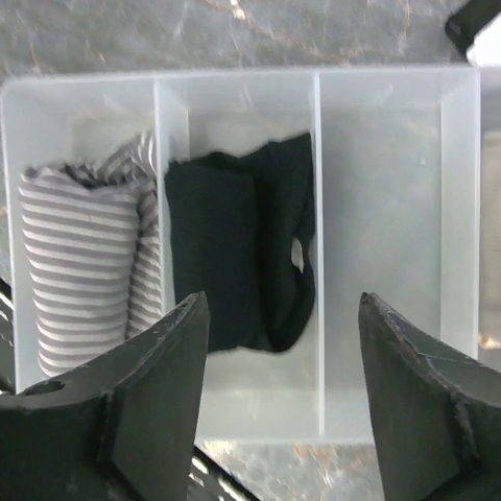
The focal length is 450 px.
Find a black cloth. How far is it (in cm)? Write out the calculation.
Pixel: (277, 166)
Edges: (238, 157), (249, 347)
Size in the image = sqrt((249 - 238)^2 + (347 - 157)^2) = 190 px
Real size ≈ 9.5 cm
Depth = focal length * real size / size in the image = 450 * 9.5 / 190 = 22.5 cm
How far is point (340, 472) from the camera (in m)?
0.269
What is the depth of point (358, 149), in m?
0.255
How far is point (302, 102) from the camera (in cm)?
24.4
